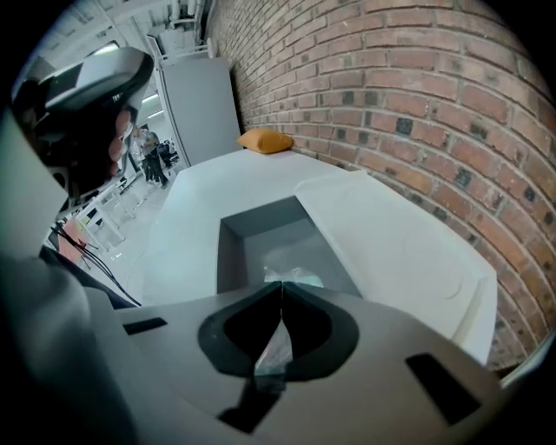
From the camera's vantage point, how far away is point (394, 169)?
0.283 m

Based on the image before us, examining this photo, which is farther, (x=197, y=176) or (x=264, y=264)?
(x=197, y=176)

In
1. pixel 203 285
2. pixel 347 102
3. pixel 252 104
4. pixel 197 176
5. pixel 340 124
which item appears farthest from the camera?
pixel 252 104

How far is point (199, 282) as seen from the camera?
175mm

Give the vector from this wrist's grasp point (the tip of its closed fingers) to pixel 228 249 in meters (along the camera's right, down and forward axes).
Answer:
(-0.069, -0.009, 0.066)

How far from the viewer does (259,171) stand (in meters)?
0.469

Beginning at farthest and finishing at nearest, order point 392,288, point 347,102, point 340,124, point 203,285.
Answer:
point 340,124 > point 347,102 > point 203,285 > point 392,288

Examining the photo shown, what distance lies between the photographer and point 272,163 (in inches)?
20.38

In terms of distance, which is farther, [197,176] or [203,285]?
[197,176]

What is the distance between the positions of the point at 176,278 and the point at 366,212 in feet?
1.021

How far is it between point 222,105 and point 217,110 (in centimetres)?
6.0

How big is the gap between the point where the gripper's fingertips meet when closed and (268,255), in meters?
0.088

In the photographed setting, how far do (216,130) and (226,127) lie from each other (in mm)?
84

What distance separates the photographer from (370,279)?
92 mm

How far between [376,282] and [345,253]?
38 millimetres

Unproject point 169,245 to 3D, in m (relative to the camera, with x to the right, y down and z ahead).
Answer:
(-0.254, 0.062, 0.236)

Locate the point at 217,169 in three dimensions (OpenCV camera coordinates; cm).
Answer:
(-30.5, -22.5, 55.2)

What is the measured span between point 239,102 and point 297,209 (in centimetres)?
127.6

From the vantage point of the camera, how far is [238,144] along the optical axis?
3.399 ft

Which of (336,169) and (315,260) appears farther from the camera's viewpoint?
(336,169)

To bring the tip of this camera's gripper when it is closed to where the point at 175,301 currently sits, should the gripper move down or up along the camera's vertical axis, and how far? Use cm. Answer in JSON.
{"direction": "down", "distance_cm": 7.7}

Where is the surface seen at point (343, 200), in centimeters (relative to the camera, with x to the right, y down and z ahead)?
(8.2, -2.4, 16.7)

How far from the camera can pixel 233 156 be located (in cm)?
68.8

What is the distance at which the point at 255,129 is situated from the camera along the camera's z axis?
620mm

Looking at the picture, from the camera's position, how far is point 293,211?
0.218 metres

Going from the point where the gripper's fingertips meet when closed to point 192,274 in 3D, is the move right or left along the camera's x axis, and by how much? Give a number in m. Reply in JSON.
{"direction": "left", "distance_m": 0.146}

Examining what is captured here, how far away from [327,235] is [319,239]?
0.077 meters
